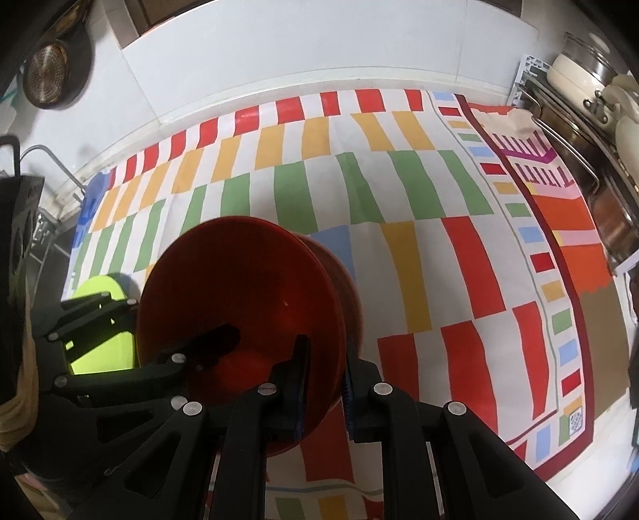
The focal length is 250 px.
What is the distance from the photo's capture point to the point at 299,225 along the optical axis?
24.4 centimetres

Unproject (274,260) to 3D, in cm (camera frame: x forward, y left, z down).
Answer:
(13.2, 2.6, -0.8)

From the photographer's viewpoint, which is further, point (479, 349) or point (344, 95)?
point (344, 95)

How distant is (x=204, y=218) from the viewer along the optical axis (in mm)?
266

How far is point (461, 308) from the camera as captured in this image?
0.635ft

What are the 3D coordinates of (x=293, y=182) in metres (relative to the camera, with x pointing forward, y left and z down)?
(0.270, 0.035, -0.108)

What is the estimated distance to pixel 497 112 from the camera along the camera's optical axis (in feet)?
1.034

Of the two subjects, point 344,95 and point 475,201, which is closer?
point 475,201

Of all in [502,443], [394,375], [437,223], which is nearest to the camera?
[502,443]

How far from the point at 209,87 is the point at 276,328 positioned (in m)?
0.432

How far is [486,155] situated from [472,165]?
0.046 metres

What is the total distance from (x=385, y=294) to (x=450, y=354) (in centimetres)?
7.7

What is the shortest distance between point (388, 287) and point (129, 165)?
0.531 m

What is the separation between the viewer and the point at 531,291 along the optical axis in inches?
7.45

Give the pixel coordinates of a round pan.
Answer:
(48, 80)

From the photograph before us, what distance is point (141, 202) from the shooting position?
0.303 m

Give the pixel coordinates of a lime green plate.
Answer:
[107, 352]

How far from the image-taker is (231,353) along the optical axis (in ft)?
0.482

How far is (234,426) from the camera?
0.195ft
